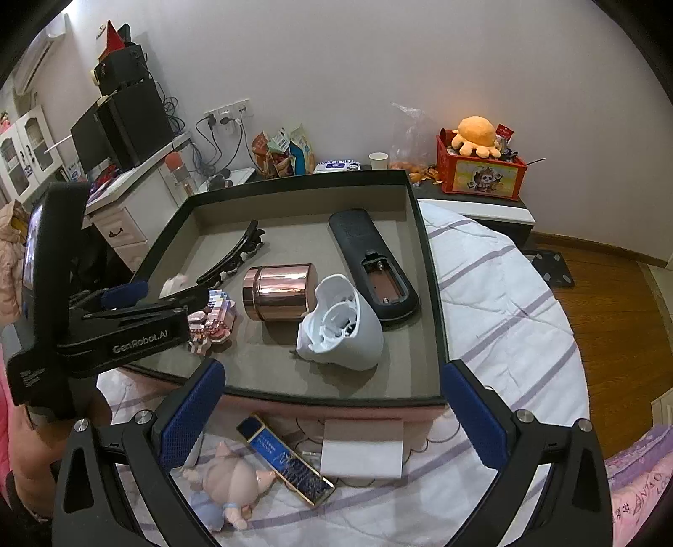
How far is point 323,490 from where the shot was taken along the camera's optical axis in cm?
12.5

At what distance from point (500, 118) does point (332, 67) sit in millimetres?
694

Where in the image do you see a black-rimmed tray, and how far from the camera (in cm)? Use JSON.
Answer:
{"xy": [429, 261], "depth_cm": 17.1}

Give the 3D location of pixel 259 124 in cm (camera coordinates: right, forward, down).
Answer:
(-31.4, 94.0, -71.7)

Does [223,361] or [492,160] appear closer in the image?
[223,361]

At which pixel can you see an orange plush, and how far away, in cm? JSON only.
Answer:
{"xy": [477, 133], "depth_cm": 66.8}

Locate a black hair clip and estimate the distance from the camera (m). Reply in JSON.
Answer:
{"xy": [231, 252], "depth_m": 0.259}

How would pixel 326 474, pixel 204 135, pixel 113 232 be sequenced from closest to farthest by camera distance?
1. pixel 326 474
2. pixel 113 232
3. pixel 204 135

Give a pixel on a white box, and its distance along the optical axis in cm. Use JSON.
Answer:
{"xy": [362, 450], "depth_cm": 13.3}

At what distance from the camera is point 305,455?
0.151m

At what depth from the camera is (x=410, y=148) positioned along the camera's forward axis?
858 mm

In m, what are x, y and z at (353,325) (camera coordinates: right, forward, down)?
(0.014, 0.167, 0.024)

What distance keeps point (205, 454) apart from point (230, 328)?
0.369 feet

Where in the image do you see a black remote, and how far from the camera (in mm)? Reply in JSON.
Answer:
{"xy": [370, 261], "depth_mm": 228}

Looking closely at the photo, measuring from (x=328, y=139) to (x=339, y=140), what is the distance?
45mm

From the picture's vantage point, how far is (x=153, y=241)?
0.879 meters

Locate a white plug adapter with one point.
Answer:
(341,333)

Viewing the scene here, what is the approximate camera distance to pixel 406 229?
267 mm

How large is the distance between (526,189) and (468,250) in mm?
1150

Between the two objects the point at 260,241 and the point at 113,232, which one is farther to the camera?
the point at 113,232

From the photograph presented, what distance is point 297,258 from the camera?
10.46 inches

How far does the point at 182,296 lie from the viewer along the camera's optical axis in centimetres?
16.0

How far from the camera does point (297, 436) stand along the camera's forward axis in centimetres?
16.1
